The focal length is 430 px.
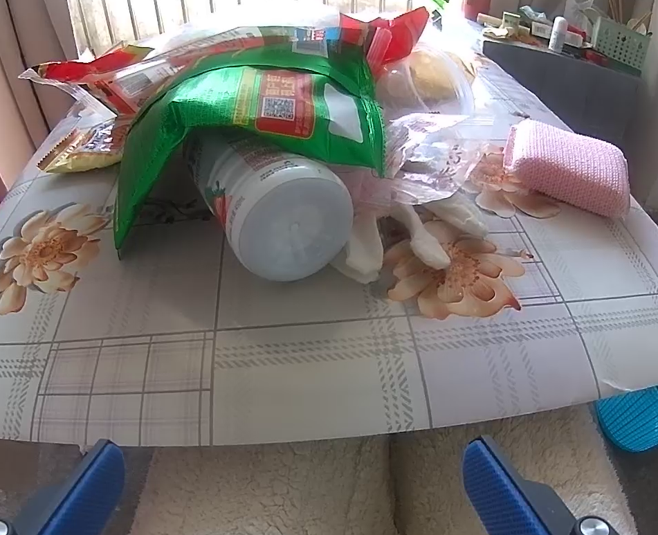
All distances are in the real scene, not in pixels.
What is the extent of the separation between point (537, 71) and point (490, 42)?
0.529 feet

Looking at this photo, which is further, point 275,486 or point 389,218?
point 389,218

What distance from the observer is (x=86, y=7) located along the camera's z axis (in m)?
1.788

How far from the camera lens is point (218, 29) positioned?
0.233 meters

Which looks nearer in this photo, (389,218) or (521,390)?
(521,390)

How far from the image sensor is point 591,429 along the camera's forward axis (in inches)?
7.69

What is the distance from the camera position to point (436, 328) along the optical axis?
0.699ft

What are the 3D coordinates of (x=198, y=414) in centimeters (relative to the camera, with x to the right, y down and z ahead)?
(-6.0, 6.7, 18.2)

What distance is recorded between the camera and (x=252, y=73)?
0.736ft

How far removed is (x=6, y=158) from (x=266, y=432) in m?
1.327

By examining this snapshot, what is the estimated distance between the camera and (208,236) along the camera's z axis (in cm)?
26.9

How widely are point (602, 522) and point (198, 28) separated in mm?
298

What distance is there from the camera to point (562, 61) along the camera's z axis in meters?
0.937

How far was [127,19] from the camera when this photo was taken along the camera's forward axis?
74.94 inches

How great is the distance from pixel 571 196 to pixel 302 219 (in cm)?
22.2

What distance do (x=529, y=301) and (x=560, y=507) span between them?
169 millimetres

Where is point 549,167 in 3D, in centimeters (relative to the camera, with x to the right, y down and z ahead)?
(17.1, -8.2, 29.4)

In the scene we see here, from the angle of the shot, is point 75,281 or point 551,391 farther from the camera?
point 75,281

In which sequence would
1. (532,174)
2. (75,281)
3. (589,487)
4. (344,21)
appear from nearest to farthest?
(589,487) → (75,281) → (344,21) → (532,174)

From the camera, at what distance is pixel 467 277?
0.238 m

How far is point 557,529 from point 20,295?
302 mm

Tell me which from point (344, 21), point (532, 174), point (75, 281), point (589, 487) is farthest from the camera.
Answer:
point (532, 174)

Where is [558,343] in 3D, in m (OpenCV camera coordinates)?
(0.125, 0.037, 0.204)
